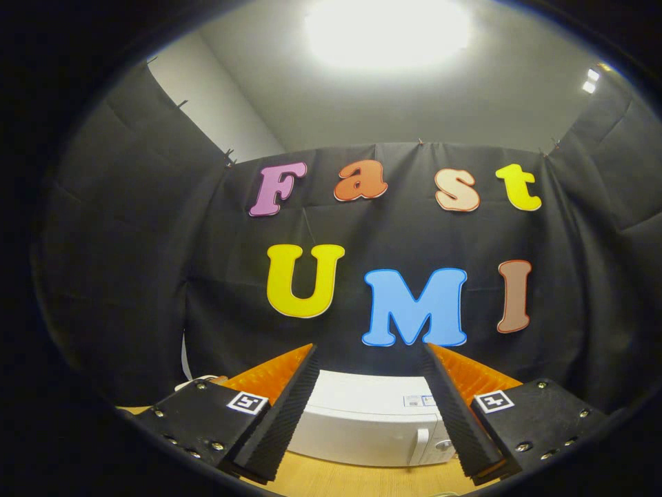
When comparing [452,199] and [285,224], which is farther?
[285,224]

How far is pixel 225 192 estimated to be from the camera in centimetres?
107.3

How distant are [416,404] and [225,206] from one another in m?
1.158

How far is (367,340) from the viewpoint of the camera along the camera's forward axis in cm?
65.0

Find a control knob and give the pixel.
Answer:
(443, 444)

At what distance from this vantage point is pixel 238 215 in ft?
3.259

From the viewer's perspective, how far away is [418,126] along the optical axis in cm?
174.1

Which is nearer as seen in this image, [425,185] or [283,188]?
[425,185]

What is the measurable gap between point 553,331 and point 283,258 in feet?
3.487

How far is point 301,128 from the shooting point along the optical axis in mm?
2040

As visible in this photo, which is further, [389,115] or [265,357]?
[389,115]

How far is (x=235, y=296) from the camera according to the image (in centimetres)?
83.4

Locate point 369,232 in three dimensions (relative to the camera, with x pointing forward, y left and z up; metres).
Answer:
(0.783, -0.133, 0.066)

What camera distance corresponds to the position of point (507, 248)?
60.4cm

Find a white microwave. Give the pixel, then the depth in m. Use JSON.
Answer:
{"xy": [367, 421], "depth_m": 0.290}

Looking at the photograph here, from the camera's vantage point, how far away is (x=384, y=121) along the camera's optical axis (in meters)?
1.786

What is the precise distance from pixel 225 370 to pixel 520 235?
1.311m

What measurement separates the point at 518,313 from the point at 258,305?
3.034 ft

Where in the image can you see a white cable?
[213, 377]

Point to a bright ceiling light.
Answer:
(388, 31)

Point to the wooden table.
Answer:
[354,479]

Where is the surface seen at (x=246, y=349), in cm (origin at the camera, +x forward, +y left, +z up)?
(75.4, 34.7, -43.5)
